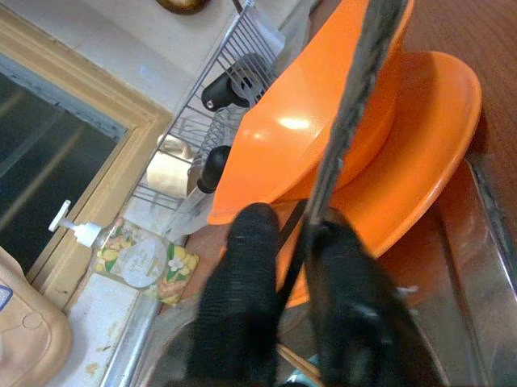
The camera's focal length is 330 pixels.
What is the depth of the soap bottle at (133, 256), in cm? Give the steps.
True size ~ 18.3 cm
Opposite edges: (54, 218), (187, 282)
Size in the image = sqrt((187 - 54)**2 + (282 - 218)**2) = 148 px
Depth = focal length * true size / size in the image = 330 * 18.3 / 148 = 40.8 cm
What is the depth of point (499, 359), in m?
0.111
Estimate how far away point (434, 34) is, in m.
0.252
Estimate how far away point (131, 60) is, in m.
0.754
